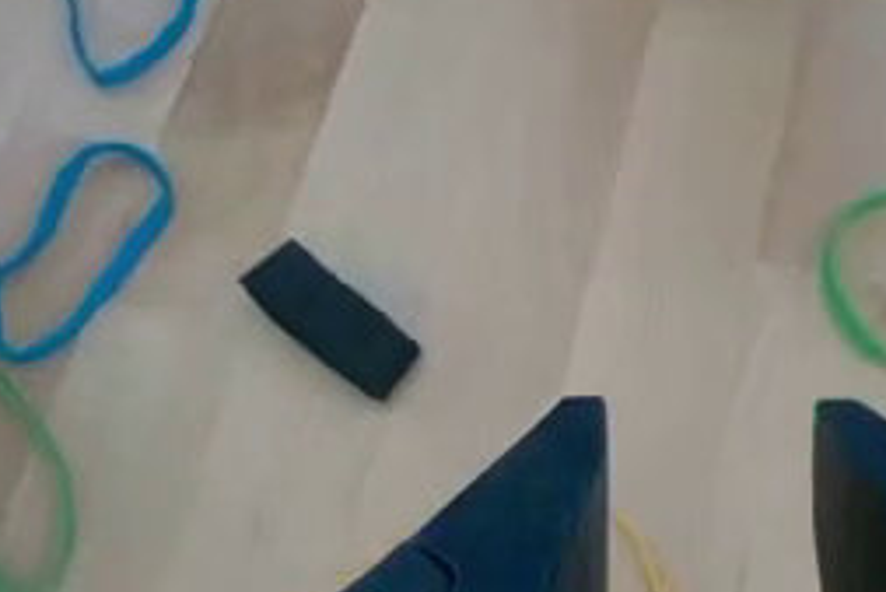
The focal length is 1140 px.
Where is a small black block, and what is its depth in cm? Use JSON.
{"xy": [323, 313], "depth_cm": 31.2}
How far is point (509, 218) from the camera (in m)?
0.341
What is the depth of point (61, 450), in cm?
31.4
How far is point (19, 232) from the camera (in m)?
0.339
